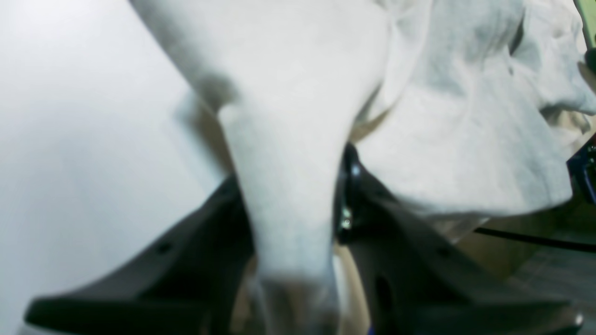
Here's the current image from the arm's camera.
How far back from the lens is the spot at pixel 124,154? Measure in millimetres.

Roughly 96 millimetres from the viewpoint.

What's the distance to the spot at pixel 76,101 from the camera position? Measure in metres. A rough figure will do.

Looks like 0.09 metres.

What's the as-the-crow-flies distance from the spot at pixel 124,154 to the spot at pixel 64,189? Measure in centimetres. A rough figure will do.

About 2 centimetres.

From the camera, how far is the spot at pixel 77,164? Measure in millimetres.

It's 90 millimetres away.

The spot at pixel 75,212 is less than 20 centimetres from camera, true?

yep

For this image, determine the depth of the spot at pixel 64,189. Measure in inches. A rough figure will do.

Close to 3 inches.

